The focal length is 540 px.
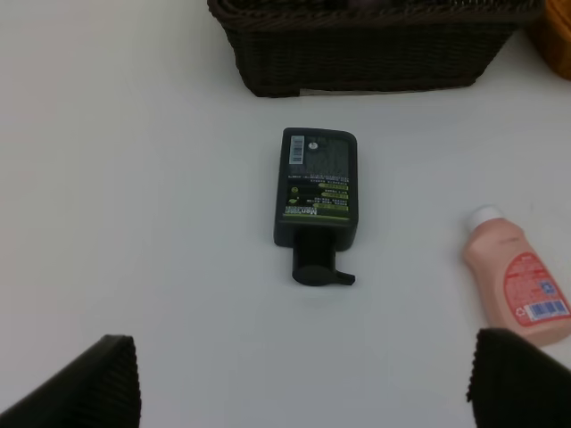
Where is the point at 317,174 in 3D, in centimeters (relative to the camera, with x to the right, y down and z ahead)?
(2.2, -3.5, 43.0)

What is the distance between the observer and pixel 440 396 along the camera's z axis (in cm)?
37.0

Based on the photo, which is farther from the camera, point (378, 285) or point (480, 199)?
point (480, 199)

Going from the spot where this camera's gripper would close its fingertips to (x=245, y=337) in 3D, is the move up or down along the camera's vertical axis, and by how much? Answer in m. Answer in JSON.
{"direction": "down", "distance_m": 0.055}

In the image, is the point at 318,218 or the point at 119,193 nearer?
the point at 318,218

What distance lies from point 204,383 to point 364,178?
221 millimetres

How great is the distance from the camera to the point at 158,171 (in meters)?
0.466

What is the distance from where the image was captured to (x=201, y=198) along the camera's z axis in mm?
453

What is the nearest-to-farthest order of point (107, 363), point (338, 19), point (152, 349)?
point (107, 363)
point (152, 349)
point (338, 19)

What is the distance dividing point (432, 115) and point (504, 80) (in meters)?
0.100

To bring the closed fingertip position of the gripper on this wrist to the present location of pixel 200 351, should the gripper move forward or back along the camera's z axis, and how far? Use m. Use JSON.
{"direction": "forward", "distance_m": 0.253}

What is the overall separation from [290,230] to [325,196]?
0.038 m

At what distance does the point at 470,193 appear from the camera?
18.72 inches

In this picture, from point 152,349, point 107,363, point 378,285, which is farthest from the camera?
point 378,285

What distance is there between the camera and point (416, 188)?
0.474 metres

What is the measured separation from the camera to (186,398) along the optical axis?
35.9 cm

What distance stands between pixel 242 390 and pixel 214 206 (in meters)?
0.154

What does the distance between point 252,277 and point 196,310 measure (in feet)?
0.160

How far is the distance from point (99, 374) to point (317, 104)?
45.2 centimetres

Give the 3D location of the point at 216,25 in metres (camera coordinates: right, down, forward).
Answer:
(-0.079, -0.206, 0.584)

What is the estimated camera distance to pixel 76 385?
0.314 ft

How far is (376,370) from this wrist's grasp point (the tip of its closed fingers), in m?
0.271

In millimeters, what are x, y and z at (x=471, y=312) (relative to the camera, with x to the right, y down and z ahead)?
(136, 71, 408)

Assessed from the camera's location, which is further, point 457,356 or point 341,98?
point 341,98

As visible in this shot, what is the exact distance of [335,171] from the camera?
1.419 feet

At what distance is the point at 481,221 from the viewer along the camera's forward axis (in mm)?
432

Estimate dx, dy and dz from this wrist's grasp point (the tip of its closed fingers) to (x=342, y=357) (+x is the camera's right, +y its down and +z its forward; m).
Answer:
(0.033, 0.068, 0.258)
